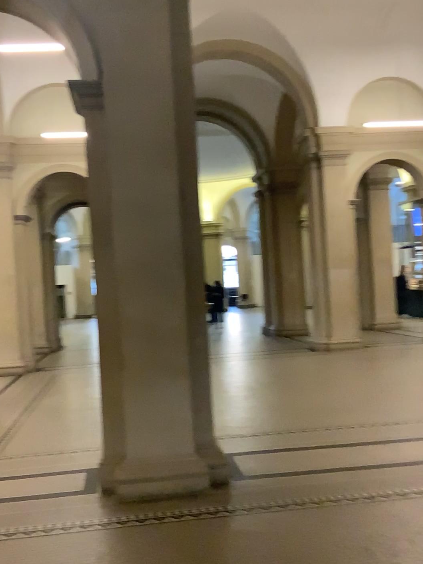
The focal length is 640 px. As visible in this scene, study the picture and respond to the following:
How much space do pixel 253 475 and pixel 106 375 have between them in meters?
1.38

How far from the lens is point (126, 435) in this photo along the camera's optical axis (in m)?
4.84

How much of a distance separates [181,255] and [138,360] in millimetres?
866

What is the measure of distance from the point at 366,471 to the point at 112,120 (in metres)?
3.31

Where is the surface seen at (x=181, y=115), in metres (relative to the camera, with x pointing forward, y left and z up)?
(4.86, 0.23, 1.28)

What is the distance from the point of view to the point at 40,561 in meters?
3.68

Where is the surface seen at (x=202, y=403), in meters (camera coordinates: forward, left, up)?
(4.93, 0.07, -0.94)

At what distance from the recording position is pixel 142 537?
395 centimetres

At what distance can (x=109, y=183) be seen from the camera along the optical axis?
4.82 metres

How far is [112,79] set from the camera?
16.0ft

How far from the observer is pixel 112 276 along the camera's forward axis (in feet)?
15.9

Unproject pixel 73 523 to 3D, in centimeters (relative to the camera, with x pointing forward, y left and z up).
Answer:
(425, 93, -161)

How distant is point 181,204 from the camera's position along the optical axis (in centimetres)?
483

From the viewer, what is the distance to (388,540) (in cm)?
371

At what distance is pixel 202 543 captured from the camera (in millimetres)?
3810

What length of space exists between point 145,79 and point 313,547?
3.49 m
